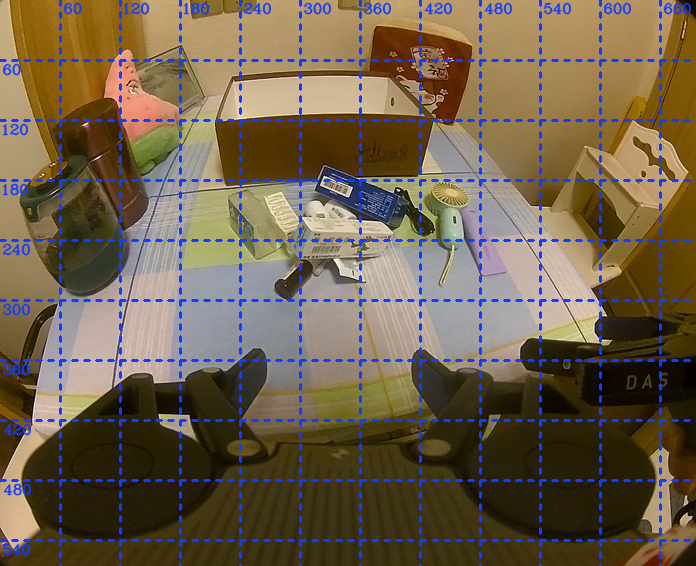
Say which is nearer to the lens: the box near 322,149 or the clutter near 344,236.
clutter
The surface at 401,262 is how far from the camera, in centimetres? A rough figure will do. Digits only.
43
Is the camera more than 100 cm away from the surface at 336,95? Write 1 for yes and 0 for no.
0
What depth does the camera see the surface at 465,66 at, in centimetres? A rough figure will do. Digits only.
59
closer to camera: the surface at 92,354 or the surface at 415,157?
surface at 92,354
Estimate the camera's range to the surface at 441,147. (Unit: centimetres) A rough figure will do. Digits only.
64
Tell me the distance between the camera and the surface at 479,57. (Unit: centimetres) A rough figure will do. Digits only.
79
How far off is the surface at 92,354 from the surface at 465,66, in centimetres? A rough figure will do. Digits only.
86
